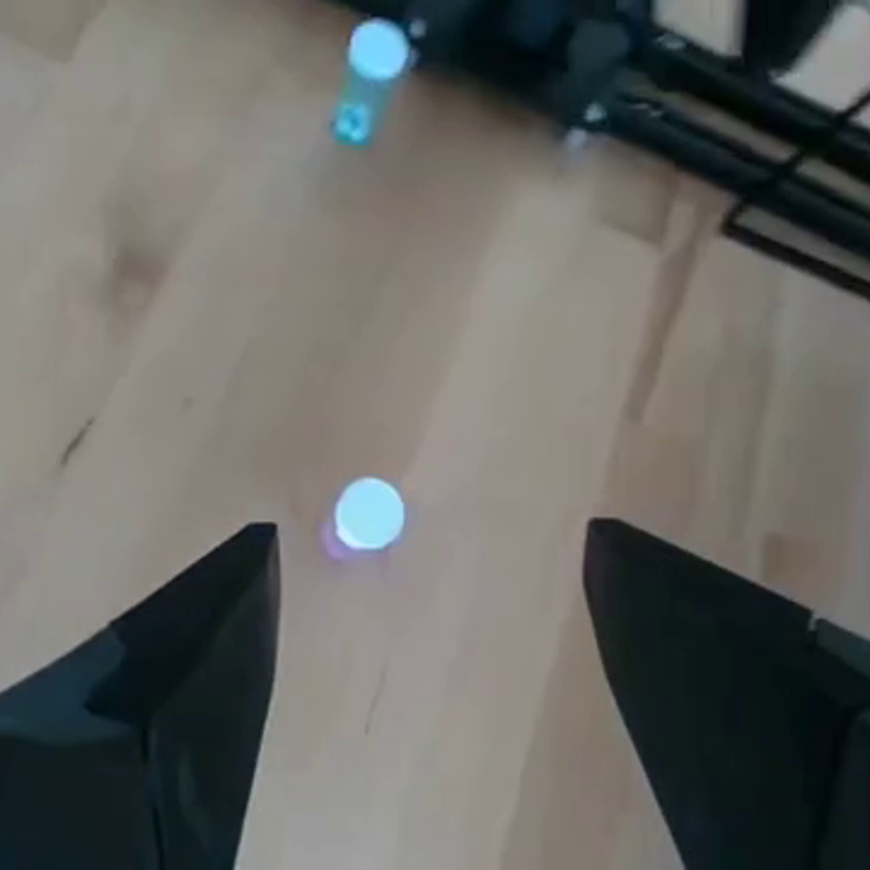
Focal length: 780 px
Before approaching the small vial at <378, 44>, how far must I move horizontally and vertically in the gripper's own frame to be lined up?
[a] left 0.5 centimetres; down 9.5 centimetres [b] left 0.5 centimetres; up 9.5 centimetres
b
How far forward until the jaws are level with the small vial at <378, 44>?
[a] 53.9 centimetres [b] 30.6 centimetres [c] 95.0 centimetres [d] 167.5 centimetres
b
